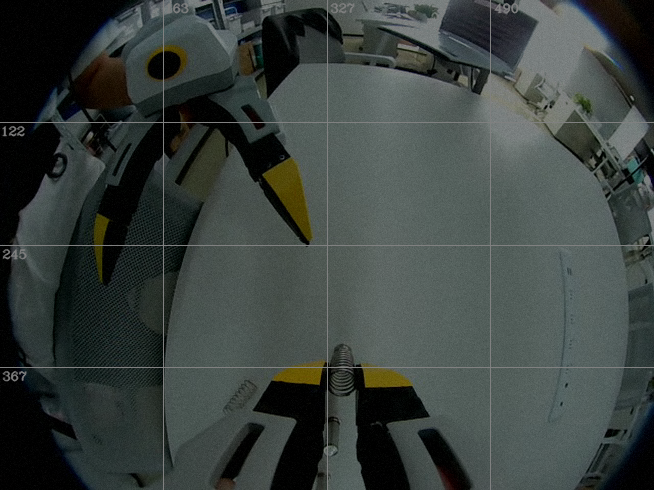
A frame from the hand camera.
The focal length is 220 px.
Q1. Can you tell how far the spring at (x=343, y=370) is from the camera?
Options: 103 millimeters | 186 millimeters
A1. 103 millimeters

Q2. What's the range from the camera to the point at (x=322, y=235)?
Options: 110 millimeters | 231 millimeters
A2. 231 millimeters

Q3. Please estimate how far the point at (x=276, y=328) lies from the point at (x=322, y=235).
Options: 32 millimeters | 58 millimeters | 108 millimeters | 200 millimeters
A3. 108 millimeters

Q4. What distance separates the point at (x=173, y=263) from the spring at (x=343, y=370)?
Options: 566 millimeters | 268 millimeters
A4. 268 millimeters

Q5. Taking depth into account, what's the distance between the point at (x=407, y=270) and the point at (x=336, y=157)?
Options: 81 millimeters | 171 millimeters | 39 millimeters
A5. 171 millimeters

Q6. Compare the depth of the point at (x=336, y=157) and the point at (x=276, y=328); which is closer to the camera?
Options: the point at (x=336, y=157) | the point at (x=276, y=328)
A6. the point at (x=276, y=328)

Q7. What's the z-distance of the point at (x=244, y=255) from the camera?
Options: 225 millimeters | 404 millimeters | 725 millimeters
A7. 225 millimeters

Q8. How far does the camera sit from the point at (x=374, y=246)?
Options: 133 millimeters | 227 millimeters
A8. 227 millimeters

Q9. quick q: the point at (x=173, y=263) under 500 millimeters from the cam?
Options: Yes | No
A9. Yes

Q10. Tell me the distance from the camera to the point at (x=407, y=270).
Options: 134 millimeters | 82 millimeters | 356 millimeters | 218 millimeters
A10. 218 millimeters

